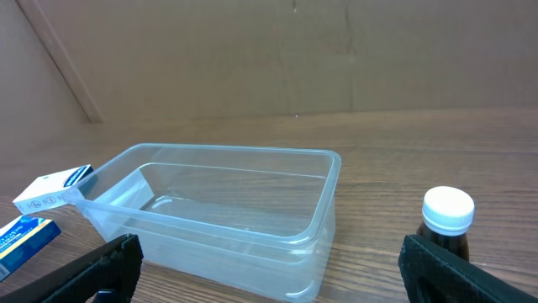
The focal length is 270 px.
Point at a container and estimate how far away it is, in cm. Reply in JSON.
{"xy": [224, 207], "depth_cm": 40.6}
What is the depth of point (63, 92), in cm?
91.1
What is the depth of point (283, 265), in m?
0.222
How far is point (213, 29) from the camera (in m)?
0.617
